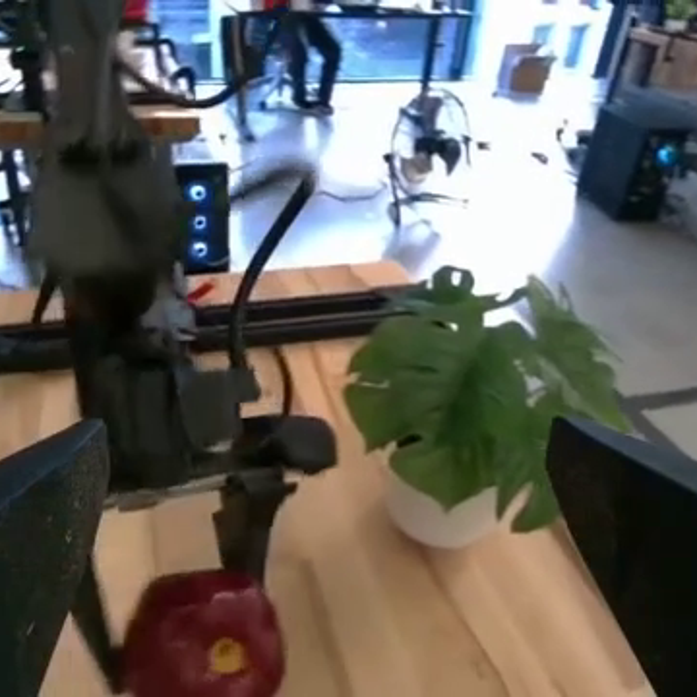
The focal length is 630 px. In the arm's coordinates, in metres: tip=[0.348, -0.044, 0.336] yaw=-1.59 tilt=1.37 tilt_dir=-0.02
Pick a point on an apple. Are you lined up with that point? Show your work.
Apple: pixel (202, 630)
Spot straight below the gripper: below the picture
Gap right in the picture ≈ -0.044 m
Gap up in the picture ≈ 0.067 m
Picture right, in the arm's axes = (cos(yaw), sin(yaw)) = (cos(-1.59), sin(-1.59)) = (-0.019, -1.000)
Picture up, in the arm's axes = (-sin(yaw), cos(yaw)) = (1.000, -0.019)
Move = gap right × picture right + gap up × picture up = -0.044 × (-0.019, -1.000) + 0.067 × (1.000, -0.019) = (0.068, 0.043) m
Goal = tip + move = (0.348, -0.044) + (0.068, 0.043) = (0.416, -0.001) m
Distance to move = √(0.068² + 0.043²) = 0.080 m
Lined up (within 0.02 m)? 0.080 ≥ 0.02, so no
